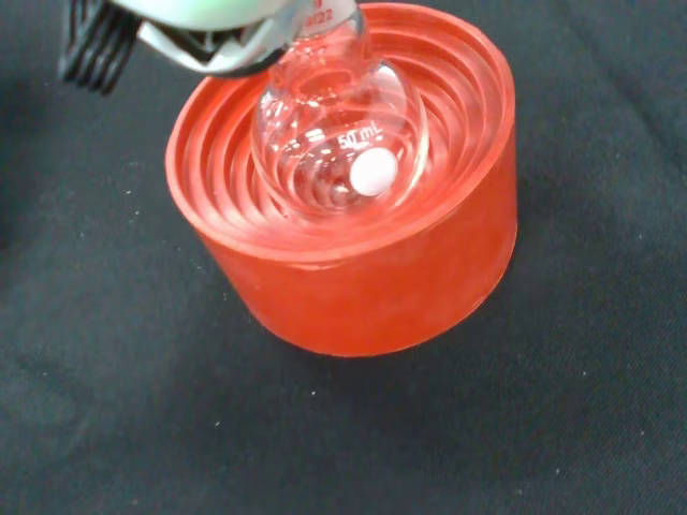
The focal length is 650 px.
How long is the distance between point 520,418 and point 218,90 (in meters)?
0.124

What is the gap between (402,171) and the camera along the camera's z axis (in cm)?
16.6

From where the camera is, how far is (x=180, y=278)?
22.0 cm

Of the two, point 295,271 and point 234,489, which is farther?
point 234,489

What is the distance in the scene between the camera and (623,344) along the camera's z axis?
173 mm

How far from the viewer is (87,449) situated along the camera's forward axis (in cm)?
19.0

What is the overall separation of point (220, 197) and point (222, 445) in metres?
0.068

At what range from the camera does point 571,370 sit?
0.172 meters

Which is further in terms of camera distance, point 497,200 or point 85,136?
point 85,136

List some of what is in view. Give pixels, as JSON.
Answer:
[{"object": "small clear round-bottom flask", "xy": [340, 134]}, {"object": "red ribbed ring stand", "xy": [354, 269]}]

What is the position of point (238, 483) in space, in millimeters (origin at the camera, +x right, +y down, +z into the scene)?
(-28, 59, 174)

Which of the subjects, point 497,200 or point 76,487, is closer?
point 497,200

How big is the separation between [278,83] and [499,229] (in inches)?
2.70

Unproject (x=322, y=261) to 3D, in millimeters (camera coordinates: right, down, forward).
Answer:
(-5, 1, 147)

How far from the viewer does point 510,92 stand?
164 millimetres

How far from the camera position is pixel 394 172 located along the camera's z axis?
0.163 meters

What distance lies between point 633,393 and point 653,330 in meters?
0.019

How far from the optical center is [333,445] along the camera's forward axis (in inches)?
6.85
